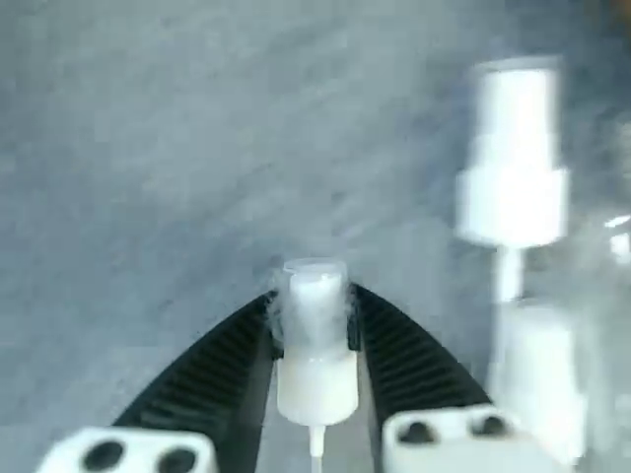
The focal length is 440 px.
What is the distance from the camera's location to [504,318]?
4.59 inches

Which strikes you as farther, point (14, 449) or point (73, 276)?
point (14, 449)

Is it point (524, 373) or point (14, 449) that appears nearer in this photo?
point (524, 373)

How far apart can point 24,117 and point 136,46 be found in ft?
0.12

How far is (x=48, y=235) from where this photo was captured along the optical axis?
0.13 metres

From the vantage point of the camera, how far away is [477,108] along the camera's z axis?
0.343ft

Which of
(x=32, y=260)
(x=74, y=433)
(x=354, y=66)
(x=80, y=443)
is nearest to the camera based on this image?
(x=80, y=443)

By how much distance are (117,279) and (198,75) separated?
0.06 meters

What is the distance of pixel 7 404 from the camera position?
0.15 metres

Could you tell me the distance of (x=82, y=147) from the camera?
0.388 feet

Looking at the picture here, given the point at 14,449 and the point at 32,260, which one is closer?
the point at 32,260

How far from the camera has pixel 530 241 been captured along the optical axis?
0.10m

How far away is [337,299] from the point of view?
118 mm

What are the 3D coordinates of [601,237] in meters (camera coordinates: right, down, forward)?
(0.072, 0.001, 0.112)

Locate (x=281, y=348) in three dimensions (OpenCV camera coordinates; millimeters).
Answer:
(-9, 30, 120)

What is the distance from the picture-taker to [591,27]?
9.6 cm

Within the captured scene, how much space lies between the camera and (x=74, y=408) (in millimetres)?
151

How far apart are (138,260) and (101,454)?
6.3 cm

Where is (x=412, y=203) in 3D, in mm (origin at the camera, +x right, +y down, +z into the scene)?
(25, -8, 114)

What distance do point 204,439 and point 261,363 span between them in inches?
1.18

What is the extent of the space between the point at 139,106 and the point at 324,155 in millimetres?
48

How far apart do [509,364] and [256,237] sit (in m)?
0.07

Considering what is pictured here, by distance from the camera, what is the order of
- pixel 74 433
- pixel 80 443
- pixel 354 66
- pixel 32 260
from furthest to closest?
pixel 74 433, pixel 32 260, pixel 354 66, pixel 80 443
